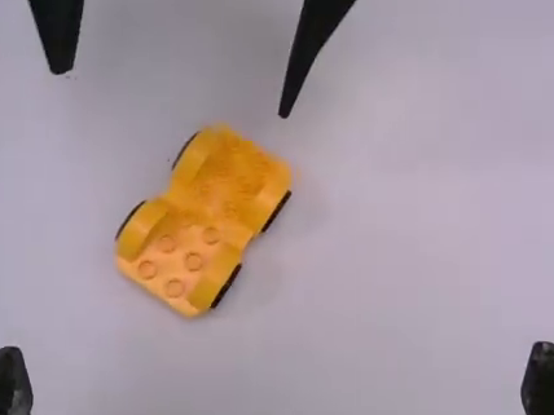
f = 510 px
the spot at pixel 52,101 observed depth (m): 0.28
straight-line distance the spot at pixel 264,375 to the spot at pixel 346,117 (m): 0.16
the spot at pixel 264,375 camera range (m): 0.26
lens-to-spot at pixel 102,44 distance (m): 0.30
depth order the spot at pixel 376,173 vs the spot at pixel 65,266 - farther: spot at pixel 376,173
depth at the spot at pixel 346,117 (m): 0.31
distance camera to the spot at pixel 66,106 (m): 0.28
